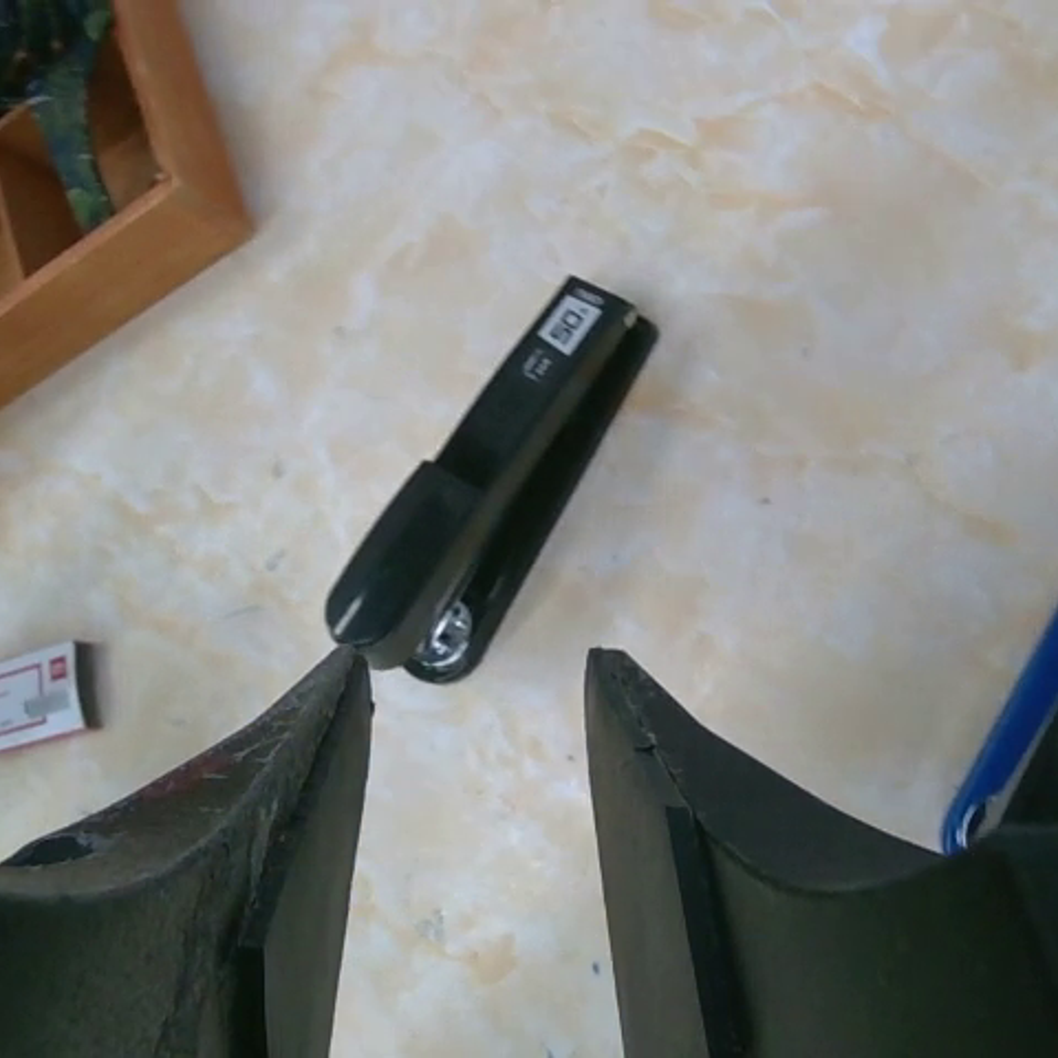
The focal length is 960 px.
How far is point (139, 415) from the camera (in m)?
0.431
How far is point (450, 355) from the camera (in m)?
0.372
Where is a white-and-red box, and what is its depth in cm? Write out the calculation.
Position in the image: (29, 693)
Opposite edges: (20, 658), (40, 740)
Apparent size = √((40 − 20)² + (740 − 658)²) = 84 px
Actual size ≈ 3.8 cm
Depth = focal length × actual size / apparent size = 960 × 3.8 / 84 = 43.4 cm
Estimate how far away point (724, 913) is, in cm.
6.1
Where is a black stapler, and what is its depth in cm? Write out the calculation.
Position in the image: (426, 589)
Opposite edges: (378, 667), (615, 295)
Apparent size = √((615 − 378)² + (667 − 295)²) = 441 px
Actual size ≈ 14.3 cm
Depth = focal length × actual size / apparent size = 960 × 14.3 / 441 = 31.1 cm
